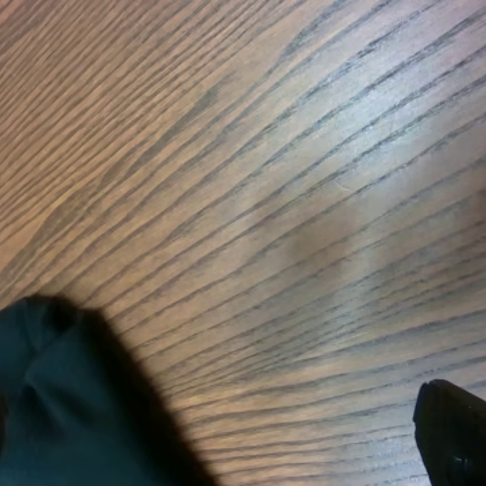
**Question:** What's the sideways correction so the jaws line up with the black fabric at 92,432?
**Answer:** left 6.1 cm

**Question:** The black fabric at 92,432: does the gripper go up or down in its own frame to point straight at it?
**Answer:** down

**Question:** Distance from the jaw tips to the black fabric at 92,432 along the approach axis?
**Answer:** 9.2 cm

